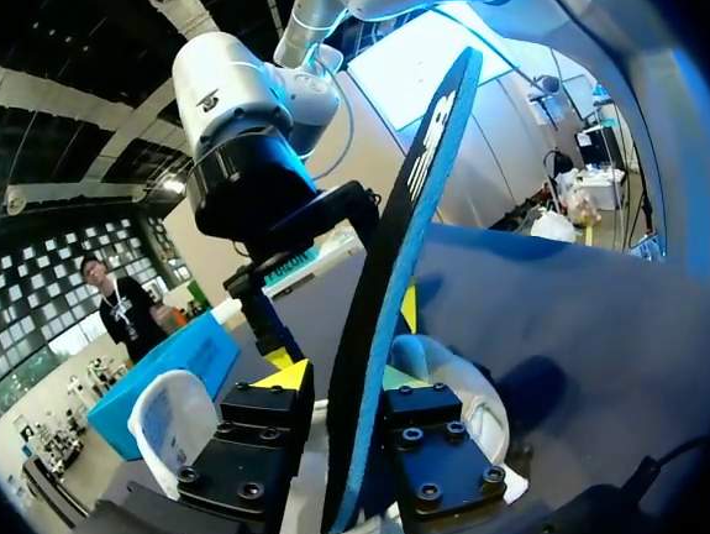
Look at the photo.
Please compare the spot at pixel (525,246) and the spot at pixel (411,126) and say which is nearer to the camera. The spot at pixel (525,246), I think.
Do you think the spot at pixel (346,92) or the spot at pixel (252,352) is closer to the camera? the spot at pixel (252,352)
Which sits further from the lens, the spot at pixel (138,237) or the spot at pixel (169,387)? The spot at pixel (138,237), it's more distant.
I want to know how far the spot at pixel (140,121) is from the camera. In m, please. Somewhere near 3.36 m.
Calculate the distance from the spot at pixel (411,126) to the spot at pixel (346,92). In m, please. It's about 0.60 m.
